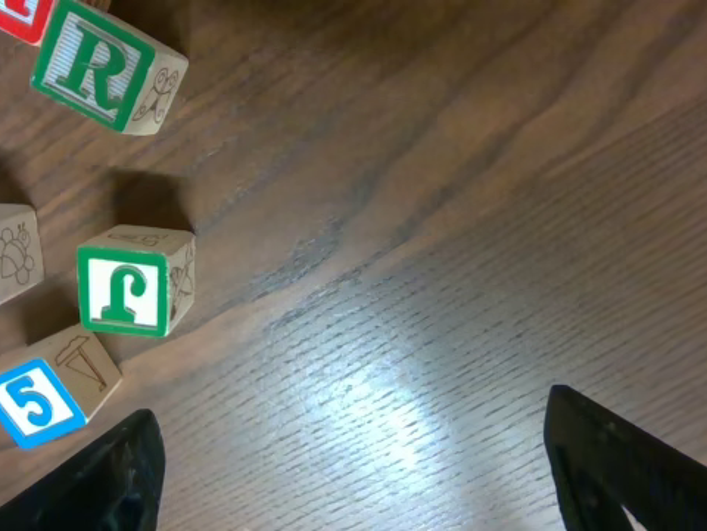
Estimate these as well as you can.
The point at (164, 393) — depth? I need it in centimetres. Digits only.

20.1

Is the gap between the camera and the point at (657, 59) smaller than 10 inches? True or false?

true

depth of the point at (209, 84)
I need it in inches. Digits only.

6.5

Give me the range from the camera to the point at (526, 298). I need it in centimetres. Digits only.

19.2

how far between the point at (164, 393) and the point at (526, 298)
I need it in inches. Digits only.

6.1

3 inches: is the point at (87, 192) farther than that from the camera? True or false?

true

